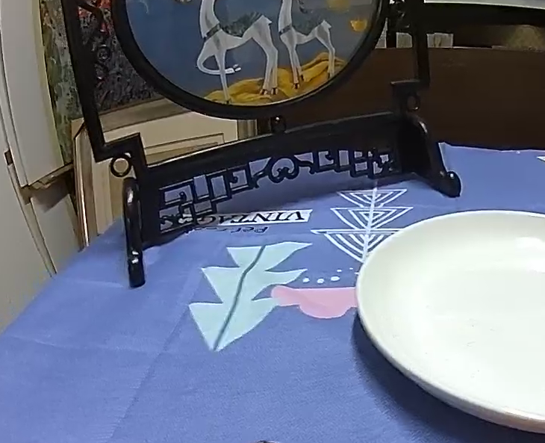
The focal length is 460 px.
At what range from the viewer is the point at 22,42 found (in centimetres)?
125.8

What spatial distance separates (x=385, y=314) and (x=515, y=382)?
3.77 inches

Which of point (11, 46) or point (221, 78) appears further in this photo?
point (11, 46)

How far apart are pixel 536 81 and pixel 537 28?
0.593 ft

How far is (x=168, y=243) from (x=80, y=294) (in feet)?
0.39

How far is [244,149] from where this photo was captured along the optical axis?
517mm

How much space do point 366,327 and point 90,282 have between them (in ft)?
1.08

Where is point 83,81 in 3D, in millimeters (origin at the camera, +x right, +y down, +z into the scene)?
(-199, -153, 438)

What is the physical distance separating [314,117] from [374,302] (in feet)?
3.48

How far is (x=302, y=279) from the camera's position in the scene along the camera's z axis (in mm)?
391

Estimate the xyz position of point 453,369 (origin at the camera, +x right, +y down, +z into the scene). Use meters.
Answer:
(0.109, 0.087, 0.250)

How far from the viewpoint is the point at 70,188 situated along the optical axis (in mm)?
1540

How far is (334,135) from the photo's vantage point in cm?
54.4

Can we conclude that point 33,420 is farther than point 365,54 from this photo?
No

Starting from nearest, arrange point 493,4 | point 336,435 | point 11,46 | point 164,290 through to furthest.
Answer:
point 336,435, point 164,290, point 493,4, point 11,46

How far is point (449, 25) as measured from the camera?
1.17 metres

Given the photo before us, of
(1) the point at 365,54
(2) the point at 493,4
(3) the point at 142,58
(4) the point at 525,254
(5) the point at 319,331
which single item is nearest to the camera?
(5) the point at 319,331

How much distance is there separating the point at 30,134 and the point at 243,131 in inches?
27.92

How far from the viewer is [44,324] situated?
0.41 m

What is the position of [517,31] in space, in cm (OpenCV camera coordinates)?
(64.7, -57.9, 109.7)

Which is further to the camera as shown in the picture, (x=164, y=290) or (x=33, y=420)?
(x=164, y=290)

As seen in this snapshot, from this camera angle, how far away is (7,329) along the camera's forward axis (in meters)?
0.41

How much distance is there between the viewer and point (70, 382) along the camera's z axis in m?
0.32
